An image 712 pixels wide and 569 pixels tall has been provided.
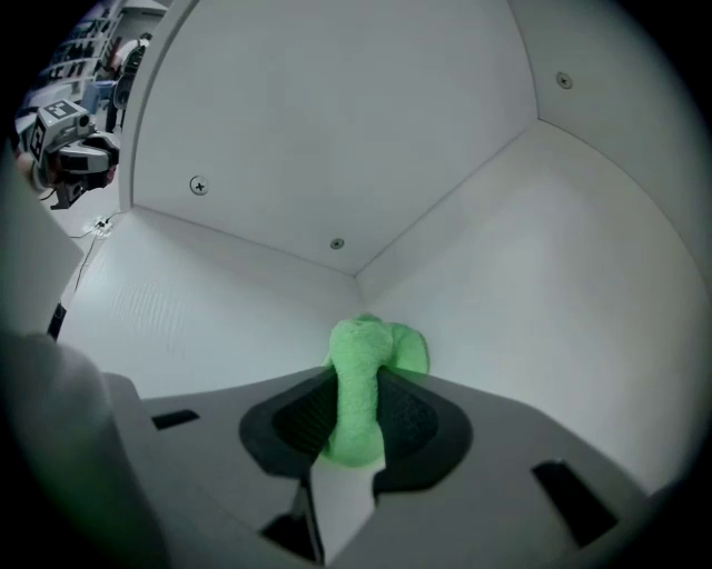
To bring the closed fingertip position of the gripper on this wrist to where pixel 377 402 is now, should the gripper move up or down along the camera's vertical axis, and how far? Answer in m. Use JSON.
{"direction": "down", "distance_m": 0.024}

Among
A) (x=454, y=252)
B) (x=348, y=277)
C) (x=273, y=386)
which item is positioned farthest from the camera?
(x=348, y=277)

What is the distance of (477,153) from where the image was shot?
120 mm

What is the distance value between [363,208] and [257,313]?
0.413ft

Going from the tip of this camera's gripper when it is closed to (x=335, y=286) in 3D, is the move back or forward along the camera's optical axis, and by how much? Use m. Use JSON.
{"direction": "forward", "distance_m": 0.084}

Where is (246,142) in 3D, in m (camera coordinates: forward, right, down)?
(0.075, -0.070, -0.089)

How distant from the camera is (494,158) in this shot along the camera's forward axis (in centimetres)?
12.3

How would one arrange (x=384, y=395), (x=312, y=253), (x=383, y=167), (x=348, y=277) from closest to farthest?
(x=384, y=395)
(x=383, y=167)
(x=312, y=253)
(x=348, y=277)

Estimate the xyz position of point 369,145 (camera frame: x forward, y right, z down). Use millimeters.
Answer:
(101, 8, -101)

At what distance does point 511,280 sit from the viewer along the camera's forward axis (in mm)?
108

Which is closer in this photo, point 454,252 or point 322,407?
point 322,407

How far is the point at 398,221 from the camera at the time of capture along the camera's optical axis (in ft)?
0.572

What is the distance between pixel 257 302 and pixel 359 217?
0.385 ft

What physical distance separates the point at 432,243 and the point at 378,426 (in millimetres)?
166

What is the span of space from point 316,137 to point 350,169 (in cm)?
3.5

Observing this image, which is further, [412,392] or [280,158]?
[280,158]

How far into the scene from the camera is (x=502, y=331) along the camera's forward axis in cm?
10.6

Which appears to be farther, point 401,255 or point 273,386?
point 401,255

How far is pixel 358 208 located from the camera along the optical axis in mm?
147

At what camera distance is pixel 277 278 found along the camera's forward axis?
139 mm

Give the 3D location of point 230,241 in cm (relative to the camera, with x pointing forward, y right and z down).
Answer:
(12.1, -10.9, -3.6)

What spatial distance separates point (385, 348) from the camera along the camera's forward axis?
0.340 ft

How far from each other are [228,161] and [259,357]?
0.425 feet

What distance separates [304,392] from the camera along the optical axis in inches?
2.67

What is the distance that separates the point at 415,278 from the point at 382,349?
9.3 cm

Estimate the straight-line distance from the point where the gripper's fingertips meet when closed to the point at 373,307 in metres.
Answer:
0.099

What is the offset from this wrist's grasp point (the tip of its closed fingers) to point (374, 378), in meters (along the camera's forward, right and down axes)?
(-0.009, 0.017, 0.006)
